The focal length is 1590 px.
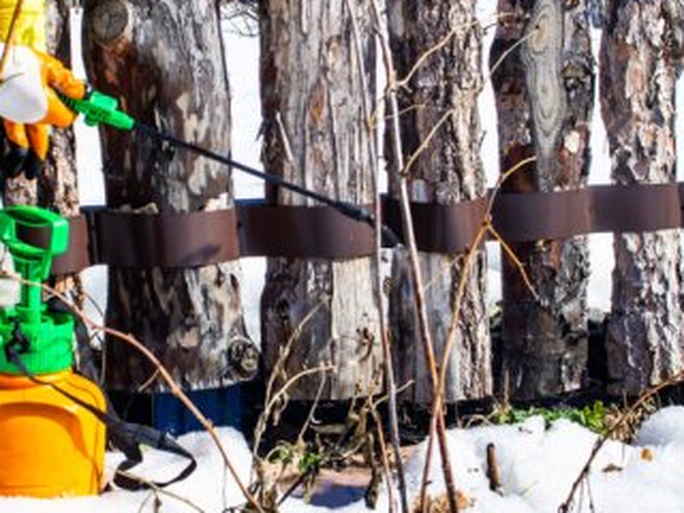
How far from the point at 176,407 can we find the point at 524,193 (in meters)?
1.00

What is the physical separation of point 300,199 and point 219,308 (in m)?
0.32

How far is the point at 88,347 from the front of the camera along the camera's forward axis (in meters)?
3.69

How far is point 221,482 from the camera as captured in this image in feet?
8.77

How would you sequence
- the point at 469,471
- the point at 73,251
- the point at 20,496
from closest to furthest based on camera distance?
the point at 20,496, the point at 469,471, the point at 73,251

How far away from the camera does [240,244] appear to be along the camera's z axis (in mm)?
3743

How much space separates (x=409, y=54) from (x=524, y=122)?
365 millimetres

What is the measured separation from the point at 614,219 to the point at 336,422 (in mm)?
857

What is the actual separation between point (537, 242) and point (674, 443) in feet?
2.96

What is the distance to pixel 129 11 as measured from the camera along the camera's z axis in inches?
139

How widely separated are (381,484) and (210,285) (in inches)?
37.5

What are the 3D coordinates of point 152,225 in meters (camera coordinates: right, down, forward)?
(-0.43, -0.07, 3.63)

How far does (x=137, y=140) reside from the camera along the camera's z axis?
3615mm

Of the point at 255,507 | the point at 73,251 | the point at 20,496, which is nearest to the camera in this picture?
the point at 255,507

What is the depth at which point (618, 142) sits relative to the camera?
4.00m

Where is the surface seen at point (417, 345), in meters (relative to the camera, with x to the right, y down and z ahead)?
(0.18, 0.21, 3.88)

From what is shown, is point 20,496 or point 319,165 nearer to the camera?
point 20,496

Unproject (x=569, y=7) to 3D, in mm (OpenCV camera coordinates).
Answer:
(547, -599, 3834)

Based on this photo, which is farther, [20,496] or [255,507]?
[20,496]

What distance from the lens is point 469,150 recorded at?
3753mm

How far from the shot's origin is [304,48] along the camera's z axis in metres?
3.64

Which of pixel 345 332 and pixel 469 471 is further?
pixel 345 332

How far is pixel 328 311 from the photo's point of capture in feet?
12.3
